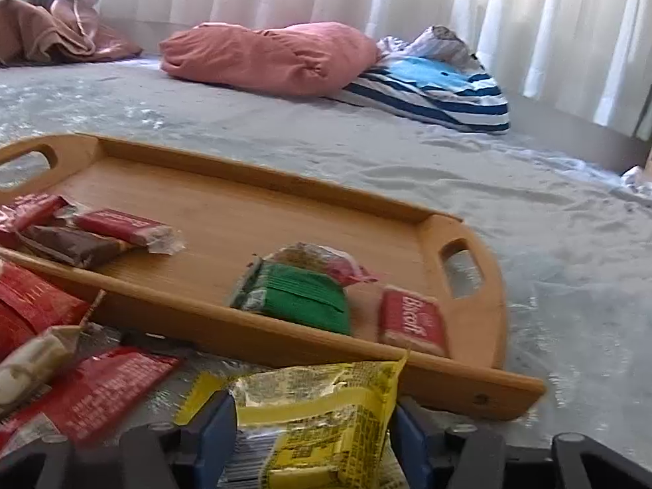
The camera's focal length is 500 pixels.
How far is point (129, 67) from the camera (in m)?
1.215
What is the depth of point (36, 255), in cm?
22.6
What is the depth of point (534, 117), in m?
1.554
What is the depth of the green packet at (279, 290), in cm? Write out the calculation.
True size ≈ 5.5 cm
Edges: (240, 281), (348, 307)
Size in the image = sqrt((348 - 240)^2 + (307 - 281)^2) = 111 px
Depth = focal length * true size / size in the image = 500 * 5.5 / 111 = 24.8 cm
